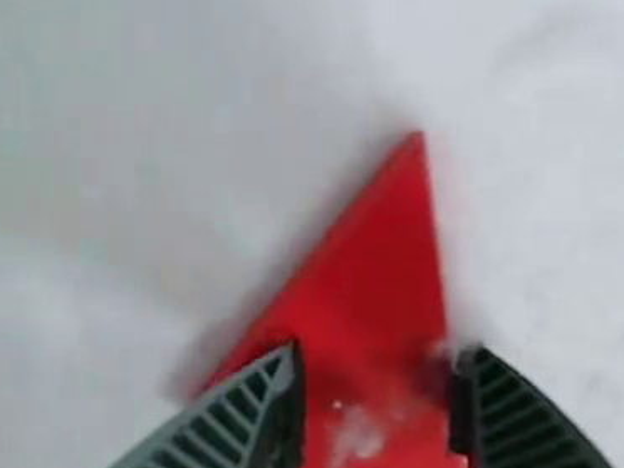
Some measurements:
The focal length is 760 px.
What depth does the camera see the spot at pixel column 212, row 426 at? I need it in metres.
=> about 0.10 metres
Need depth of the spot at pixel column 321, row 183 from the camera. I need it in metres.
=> about 0.10 metres
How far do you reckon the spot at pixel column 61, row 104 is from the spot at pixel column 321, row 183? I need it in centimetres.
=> about 3 centimetres
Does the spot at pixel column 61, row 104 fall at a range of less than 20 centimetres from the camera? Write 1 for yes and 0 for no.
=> 1
